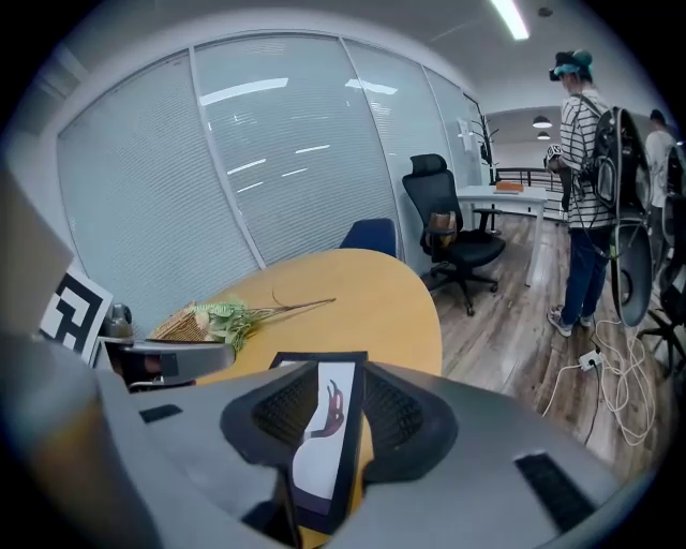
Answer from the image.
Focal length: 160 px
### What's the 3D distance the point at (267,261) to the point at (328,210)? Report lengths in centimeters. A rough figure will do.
~47 centimeters

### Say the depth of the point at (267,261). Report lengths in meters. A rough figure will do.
~0.85 meters

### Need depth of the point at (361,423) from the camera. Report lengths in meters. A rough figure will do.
~0.13 meters

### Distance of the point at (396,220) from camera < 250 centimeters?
Yep

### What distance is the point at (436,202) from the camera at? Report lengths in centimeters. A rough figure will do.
~110 centimeters

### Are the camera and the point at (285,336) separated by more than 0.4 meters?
Nope

